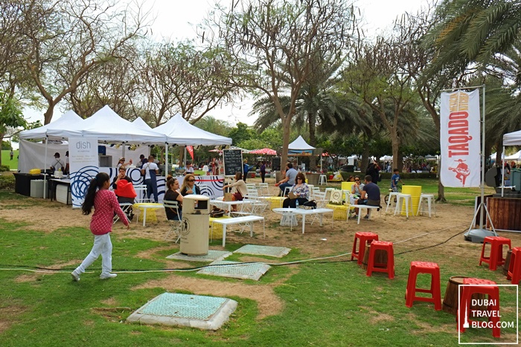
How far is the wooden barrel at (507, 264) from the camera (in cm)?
642.2
